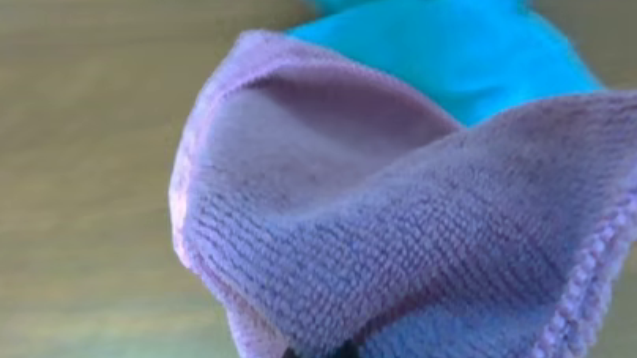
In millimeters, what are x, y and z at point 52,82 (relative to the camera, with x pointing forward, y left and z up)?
(342, 179, 65)

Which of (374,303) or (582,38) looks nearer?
(374,303)

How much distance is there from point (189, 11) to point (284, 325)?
313mm

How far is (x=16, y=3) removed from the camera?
0.350 meters

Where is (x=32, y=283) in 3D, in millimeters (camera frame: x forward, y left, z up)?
(321, 183, -67)

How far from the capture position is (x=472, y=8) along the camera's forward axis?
1.011ft

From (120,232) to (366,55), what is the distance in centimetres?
19.1

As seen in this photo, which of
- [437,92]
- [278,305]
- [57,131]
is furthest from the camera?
[57,131]

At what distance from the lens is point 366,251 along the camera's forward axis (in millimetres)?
88

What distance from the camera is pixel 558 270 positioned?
0.093 m

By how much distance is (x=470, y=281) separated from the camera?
93 millimetres

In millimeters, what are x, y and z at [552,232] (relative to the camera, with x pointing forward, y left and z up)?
(95, -43, -10)

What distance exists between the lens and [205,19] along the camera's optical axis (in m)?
0.350

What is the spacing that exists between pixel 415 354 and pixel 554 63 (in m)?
0.276

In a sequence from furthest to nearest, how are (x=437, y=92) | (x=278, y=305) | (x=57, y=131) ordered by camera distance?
(x=57, y=131)
(x=437, y=92)
(x=278, y=305)

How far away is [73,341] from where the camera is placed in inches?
12.45

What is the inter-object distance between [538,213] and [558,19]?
30.6 centimetres

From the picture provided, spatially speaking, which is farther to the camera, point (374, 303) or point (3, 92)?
point (3, 92)

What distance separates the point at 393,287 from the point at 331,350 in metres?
0.015

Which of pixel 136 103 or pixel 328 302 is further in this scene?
pixel 136 103

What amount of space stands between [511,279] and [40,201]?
0.321 m

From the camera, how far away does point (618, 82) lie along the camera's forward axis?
346 mm

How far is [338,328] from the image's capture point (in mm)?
83
